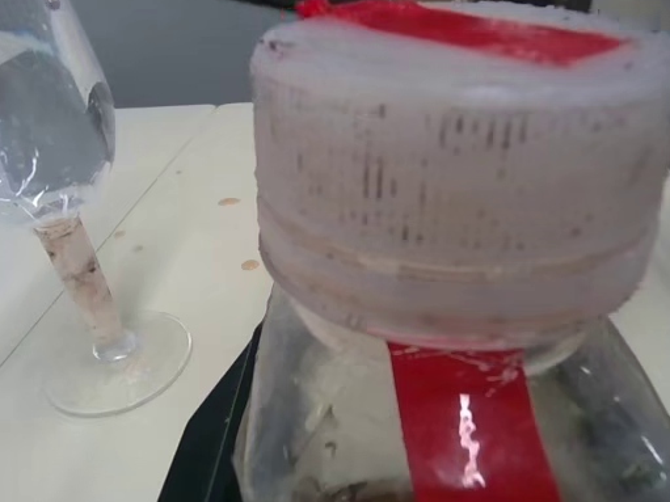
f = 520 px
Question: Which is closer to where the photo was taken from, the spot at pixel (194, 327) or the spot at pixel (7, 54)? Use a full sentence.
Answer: Weighing the spot at pixel (194, 327) against the spot at pixel (7, 54) for camera distance, the nearer is the spot at pixel (7, 54).

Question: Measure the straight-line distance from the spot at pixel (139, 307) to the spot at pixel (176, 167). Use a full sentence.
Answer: The vector from the spot at pixel (139, 307) to the spot at pixel (176, 167) has a length of 0.195 m.

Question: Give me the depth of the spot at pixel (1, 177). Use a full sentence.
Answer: The distance between the lens and the spot at pixel (1, 177) is 0.182 m.

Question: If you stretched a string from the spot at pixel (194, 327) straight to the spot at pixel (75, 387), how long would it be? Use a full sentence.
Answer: The spot at pixel (75, 387) lies at a distance from the spot at pixel (194, 327) of about 0.061 m.

